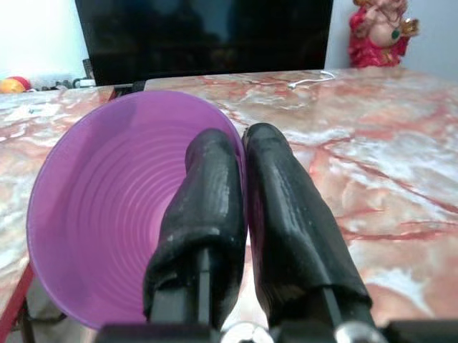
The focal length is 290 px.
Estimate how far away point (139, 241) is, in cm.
12.8
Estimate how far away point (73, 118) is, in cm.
63.5
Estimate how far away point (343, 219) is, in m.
0.307
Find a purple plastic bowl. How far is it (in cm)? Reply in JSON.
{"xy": [109, 180], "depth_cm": 11.7}
